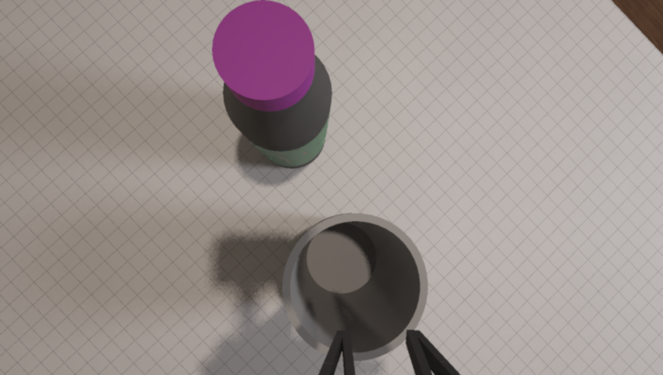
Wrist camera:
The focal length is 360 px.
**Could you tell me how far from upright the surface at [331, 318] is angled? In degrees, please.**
4

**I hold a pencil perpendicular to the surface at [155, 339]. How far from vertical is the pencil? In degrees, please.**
0

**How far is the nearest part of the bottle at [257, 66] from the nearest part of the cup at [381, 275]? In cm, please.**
3

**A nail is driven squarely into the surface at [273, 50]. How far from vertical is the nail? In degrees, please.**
0

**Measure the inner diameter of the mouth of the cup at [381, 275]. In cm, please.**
5

